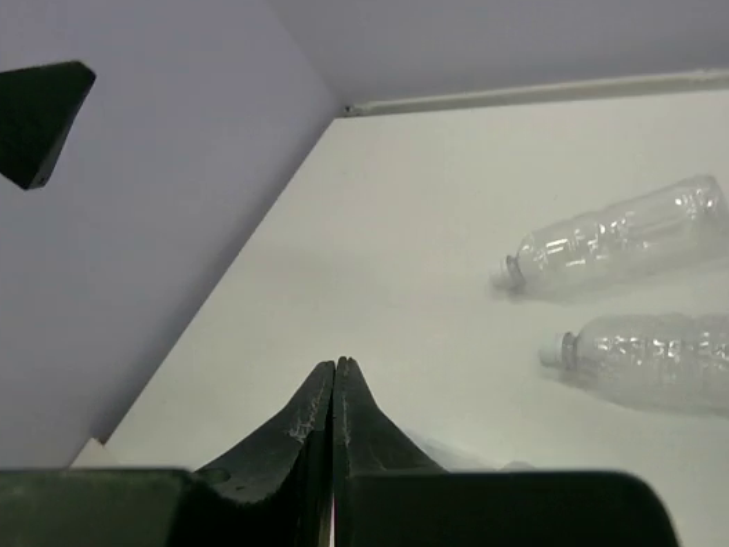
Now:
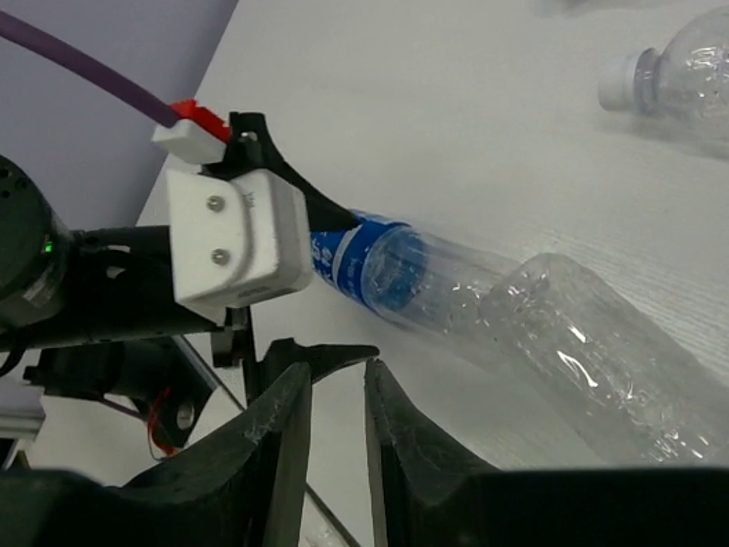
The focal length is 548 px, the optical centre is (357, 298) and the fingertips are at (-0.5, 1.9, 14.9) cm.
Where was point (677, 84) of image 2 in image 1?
[587, 356]
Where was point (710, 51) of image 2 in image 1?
[606, 340]
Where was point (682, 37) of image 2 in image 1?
[589, 328]
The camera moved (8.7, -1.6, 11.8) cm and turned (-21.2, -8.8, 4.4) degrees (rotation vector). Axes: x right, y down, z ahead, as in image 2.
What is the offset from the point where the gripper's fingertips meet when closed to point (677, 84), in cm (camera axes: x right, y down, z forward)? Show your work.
Same point in image 1: (587, 356)
Lens distortion: small, but the point shifts too little to triangulate reliably
Depth by eye ≈ 28.6 cm
Right of the camera ≈ 16.9 cm
Down from the camera ≈ -11.3 cm
From the fingertips = (right, down, depth) - fingertips = (16.9, -11.3, 28.6) - (-0.5, 1.9, 14.9) = (17.4, -13.2, 13.7) cm
Would the fingertips close on that exact spot? no
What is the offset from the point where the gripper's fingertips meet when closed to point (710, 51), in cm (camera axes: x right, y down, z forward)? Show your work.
Same point in image 1: (606, 340)
Lens distortion: too large to triangulate
Depth by eye ≈ 27.2 cm
Right of the camera ≈ 17.8 cm
Down from the camera ≈ -12.4 cm
From the fingertips = (right, down, depth) - fingertips = (17.8, -12.4, 27.2) - (-0.5, 1.9, 14.9) = (18.3, -14.3, 12.3) cm
Would the fingertips close on that exact spot? no
